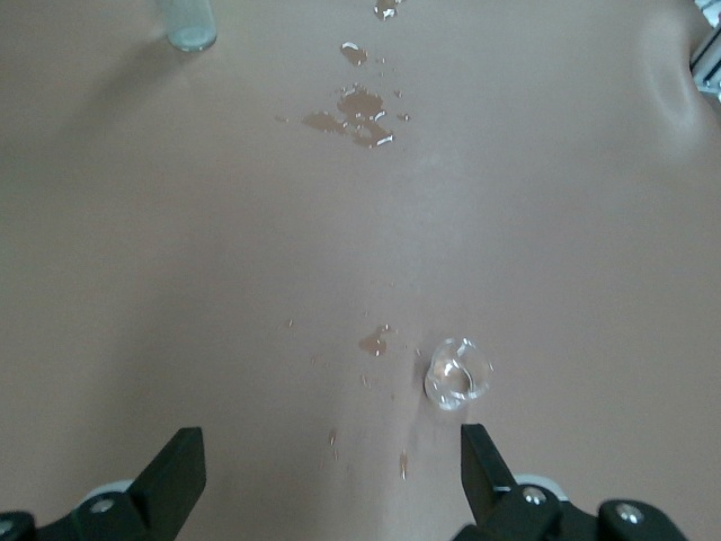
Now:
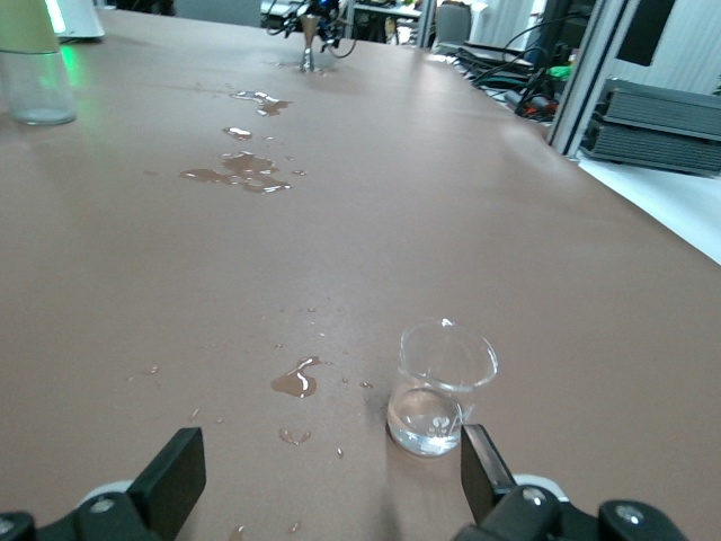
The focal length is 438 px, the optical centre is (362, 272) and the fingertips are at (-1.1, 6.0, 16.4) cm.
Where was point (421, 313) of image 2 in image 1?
[477, 295]
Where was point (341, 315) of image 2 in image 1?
[412, 290]
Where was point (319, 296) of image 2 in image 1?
[399, 271]
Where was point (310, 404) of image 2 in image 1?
[380, 361]
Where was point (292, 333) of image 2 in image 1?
[376, 303]
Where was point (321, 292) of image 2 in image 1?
[401, 266]
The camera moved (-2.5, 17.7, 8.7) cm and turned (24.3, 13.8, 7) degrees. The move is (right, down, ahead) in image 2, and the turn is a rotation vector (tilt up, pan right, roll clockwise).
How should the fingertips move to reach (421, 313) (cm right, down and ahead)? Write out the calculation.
Same point in image 1: (477, 295)
Lens distortion: small
Without the rotation = (477, 295) rotated by (-24.3, -13.8, -7) degrees = (389, 484)
Disparity in y = 484 − 313 = 171 px
Pixels from centre = 484 − 272 = 212 px
Depth = (focal length × move down − pixels from centre × move ahead) / disparity = (438 × 17.7 − 212 × 8.7) / 171 = (7752.6 − 1844.4) / 171 = 5908.2 / 171 = 34.6 cm
Right of the camera = (x − centre x) × depth / focal length = (421 − 362) × 34.6 / 438 = 4.7 cm
Down from the camera = (y − centre y) × depth / focal length = (313 − 272) × 34.6 / 438 = 3.2 cm
From the fingertips = (right, down, depth) − fingertips = (4.7, 3.2, 34.6) − (-1.1, 6.0, 16.4) = (5.8, -2.8, 18.2) cm
Would the fingertips close on that exact spot? no
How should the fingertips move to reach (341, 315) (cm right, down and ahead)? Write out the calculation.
Same point in image 1: (412, 290)
Lens distortion: small
Without the rotation = (412, 290) rotated by (-24.3, -13.8, -7) degrees = (319, 492)
Disparity in y = 492 − 315 = 177 px
Pixels from centre = 492 − 272 = 220 px
Depth = (focal length × move down − pixels from centre × move ahead) / disparity = (438 × 17.7 − 220 × 8.7) / 177 = (7752.6 − 1914) / 177 = 5838.6 / 177 = 33.0 cm
Right of the camera = (x − centre x) × depth / focal length = (341 − 362) × 33.0 / 438 = -1.6 cm
Down from the camera = (y − centre y) × depth / focal length = (315 − 272) × 33.0 / 438 = 3.2 cm
From the fingertips = (right, down, depth) − fingertips = (-1.6, 3.2, 33.0) − (-1.1, 6.0, 16.4) = (-0.5, -2.8, 16.6) cm
Would the fingertips close on that exact spot? no
